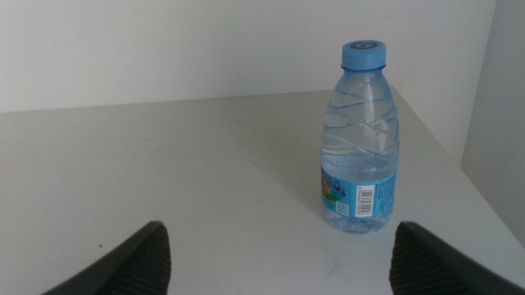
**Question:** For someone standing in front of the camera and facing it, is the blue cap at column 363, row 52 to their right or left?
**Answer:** Left.

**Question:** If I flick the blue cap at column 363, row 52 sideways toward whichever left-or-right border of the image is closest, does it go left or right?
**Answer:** Right.

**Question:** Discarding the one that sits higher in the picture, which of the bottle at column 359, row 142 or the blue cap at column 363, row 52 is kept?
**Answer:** The bottle.

